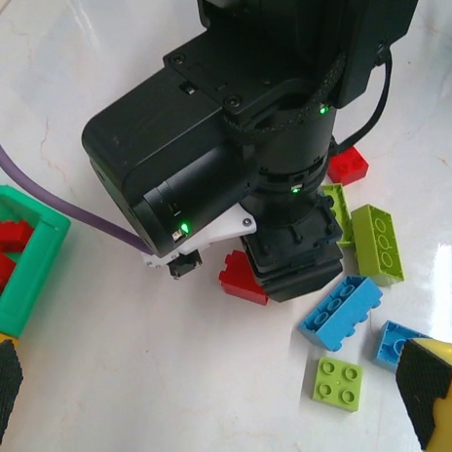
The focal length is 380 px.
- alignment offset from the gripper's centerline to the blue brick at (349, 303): Right by 11cm / down by 12cm.
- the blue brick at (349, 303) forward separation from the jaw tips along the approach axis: 17cm.
